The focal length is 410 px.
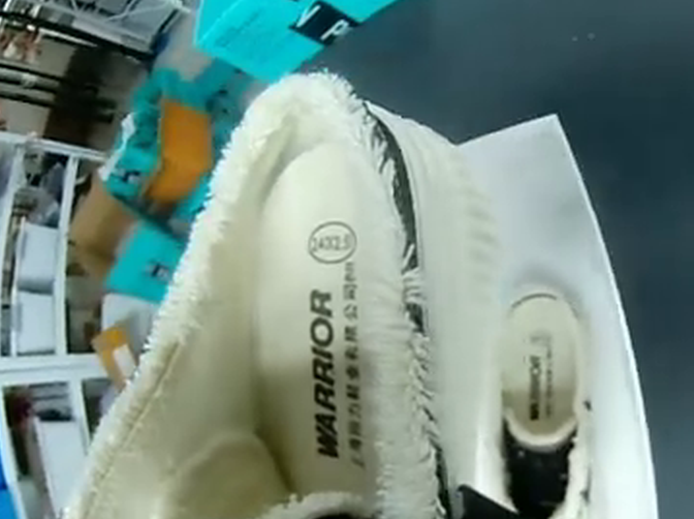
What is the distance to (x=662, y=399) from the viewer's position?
23.4 centimetres

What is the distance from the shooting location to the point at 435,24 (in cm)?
43.7

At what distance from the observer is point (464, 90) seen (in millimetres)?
395

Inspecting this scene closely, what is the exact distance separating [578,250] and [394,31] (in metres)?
0.363

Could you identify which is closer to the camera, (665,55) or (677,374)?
(677,374)

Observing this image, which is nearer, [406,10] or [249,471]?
[249,471]

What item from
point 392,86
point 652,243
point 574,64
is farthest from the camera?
point 392,86

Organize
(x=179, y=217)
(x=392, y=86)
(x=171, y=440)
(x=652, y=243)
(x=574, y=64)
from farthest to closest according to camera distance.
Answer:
1. (x=179, y=217)
2. (x=392, y=86)
3. (x=574, y=64)
4. (x=652, y=243)
5. (x=171, y=440)

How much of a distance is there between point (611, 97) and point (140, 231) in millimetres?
1517

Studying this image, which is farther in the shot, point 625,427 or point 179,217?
point 179,217

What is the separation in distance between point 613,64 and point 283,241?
37.0 centimetres

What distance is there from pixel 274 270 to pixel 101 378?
202.7cm

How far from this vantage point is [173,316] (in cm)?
10.0

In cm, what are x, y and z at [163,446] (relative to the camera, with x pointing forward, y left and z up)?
(8.9, 4.9, -4.3)

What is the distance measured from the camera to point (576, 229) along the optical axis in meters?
0.298

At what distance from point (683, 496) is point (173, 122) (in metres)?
1.851

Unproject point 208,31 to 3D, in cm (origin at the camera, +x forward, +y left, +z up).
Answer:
(45.9, 19.6, 30.3)

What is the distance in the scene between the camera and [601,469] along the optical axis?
0.818 ft

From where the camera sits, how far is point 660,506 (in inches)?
8.30

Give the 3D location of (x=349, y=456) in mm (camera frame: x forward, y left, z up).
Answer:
(107, 1, -55)

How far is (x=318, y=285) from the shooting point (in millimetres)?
114

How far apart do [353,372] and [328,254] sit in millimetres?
33

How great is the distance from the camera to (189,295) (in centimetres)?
10.3
